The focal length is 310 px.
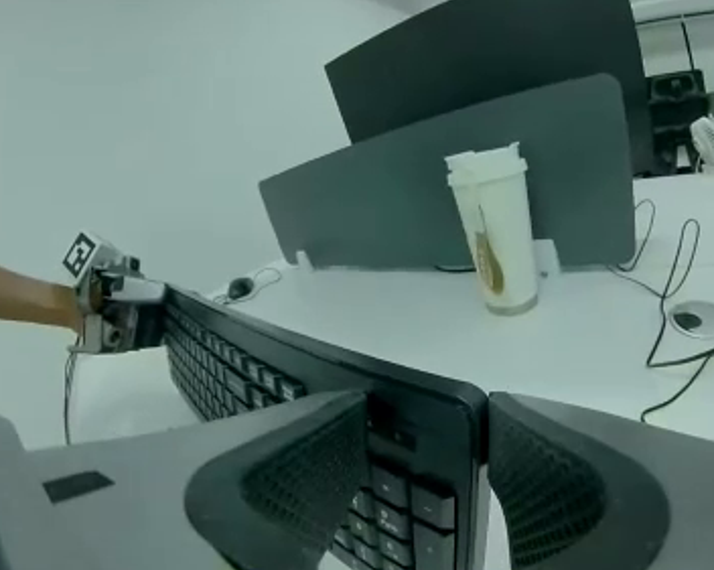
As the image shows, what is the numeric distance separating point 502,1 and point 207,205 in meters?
1.460

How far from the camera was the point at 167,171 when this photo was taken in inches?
51.47

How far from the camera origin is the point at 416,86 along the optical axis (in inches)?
20.03

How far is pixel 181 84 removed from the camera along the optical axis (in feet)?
4.261

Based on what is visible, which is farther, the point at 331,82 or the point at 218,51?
the point at 218,51

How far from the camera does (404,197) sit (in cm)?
49.4

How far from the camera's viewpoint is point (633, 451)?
0.048 m

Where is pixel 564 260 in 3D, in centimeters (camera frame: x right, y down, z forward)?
(28.0, -2.7, 35.4)

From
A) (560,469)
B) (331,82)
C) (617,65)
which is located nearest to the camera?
(560,469)

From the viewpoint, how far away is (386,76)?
0.536m

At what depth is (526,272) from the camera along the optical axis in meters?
0.313

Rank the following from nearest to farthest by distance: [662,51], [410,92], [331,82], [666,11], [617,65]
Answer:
[617,65] → [410,92] → [331,82] → [666,11] → [662,51]

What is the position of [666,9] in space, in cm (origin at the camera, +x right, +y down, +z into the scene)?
(258.8, -241.4, 112.3)

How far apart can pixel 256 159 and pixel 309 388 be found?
5.645ft

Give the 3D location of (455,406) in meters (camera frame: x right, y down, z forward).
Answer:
(0.031, 0.041, 0.096)

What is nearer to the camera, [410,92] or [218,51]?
[410,92]

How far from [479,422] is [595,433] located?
0.130 ft

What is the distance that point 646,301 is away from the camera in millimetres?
246

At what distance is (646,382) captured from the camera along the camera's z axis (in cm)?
17.7

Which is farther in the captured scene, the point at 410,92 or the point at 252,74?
the point at 252,74

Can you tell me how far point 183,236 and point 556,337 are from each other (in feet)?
4.965

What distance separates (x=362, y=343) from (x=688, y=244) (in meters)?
0.503

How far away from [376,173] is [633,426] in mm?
511
